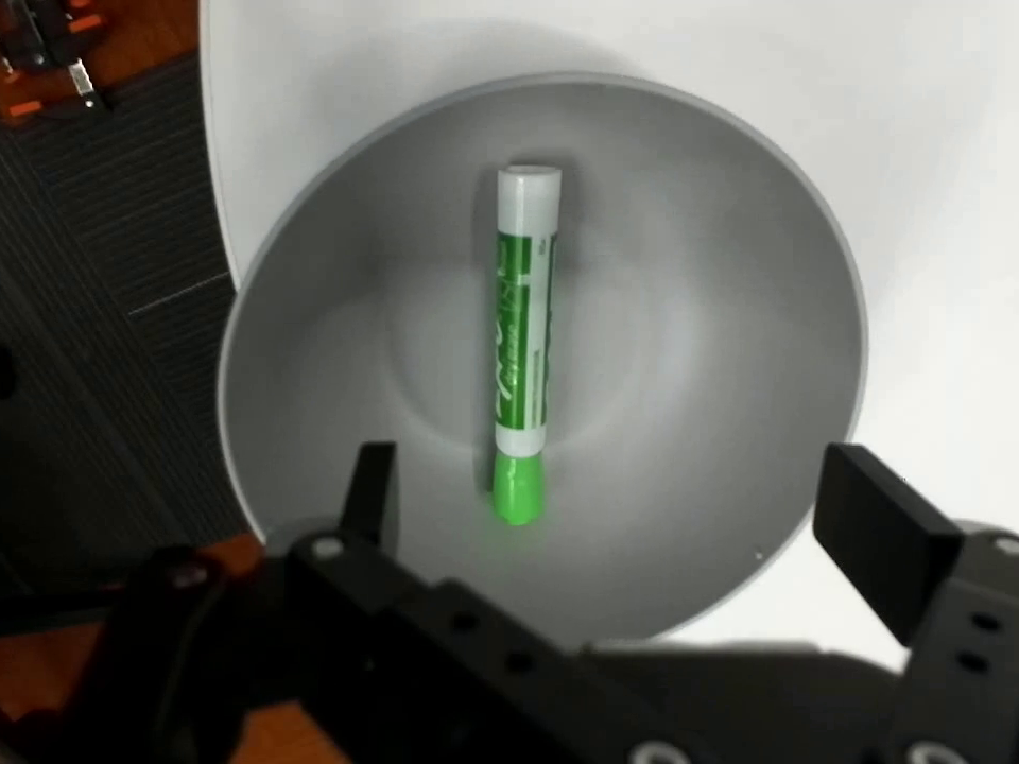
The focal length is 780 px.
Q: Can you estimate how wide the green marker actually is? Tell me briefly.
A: Somewhere near 0.016 metres.
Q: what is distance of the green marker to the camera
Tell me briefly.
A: The green marker sits about 0.239 metres away.
